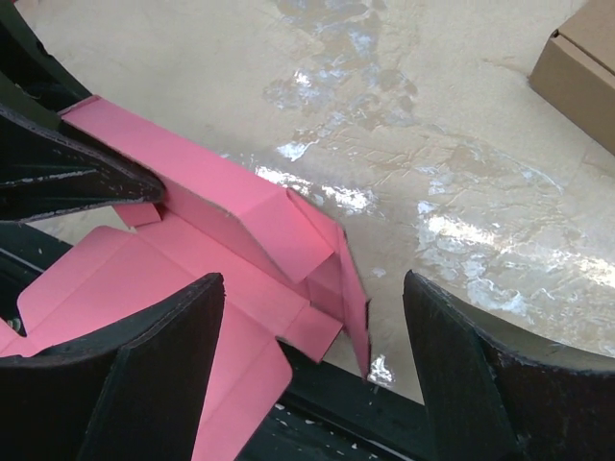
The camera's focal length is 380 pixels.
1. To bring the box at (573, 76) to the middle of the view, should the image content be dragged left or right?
Left
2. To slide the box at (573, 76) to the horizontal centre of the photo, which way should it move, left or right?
Left
